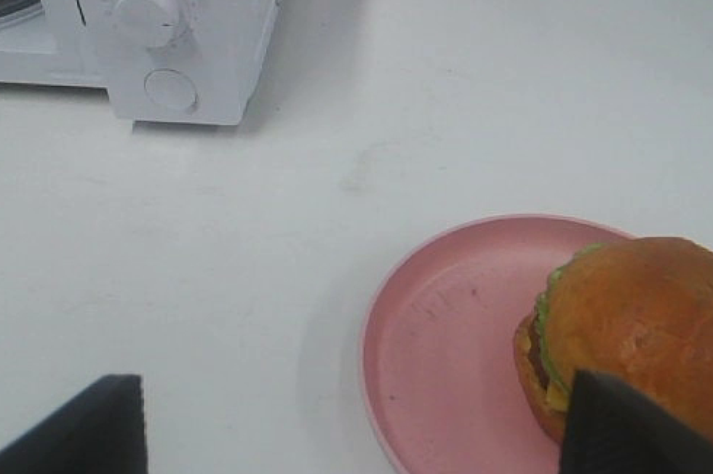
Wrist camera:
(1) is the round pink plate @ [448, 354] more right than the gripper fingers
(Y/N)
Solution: Y
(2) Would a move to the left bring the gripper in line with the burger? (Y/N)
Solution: N
